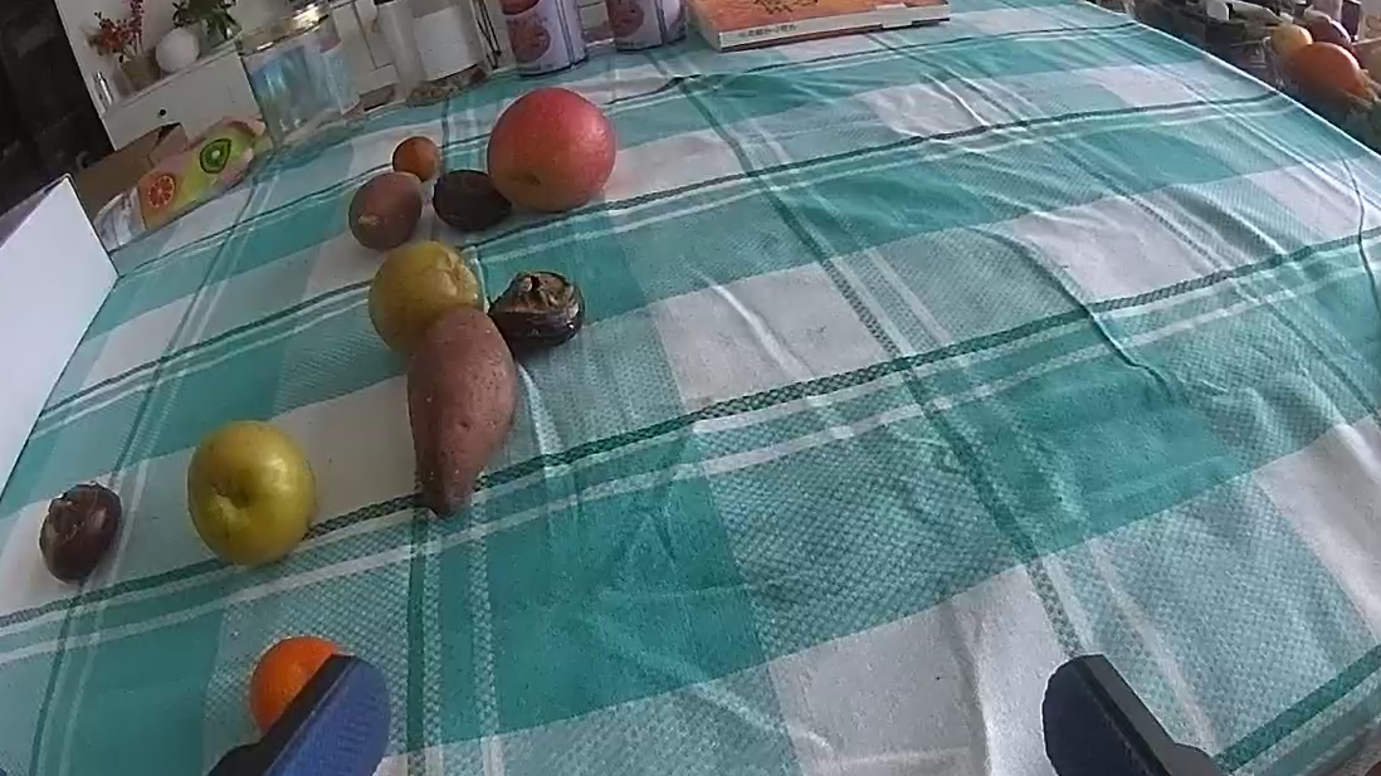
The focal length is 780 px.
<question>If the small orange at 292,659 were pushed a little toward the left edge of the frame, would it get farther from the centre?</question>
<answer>Yes</answer>
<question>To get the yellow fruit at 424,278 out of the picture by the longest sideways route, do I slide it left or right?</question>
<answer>Right</answer>
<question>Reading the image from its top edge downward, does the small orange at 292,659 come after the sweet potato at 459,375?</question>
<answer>Yes</answer>
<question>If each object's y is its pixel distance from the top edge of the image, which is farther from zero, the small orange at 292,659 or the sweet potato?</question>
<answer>The small orange</answer>
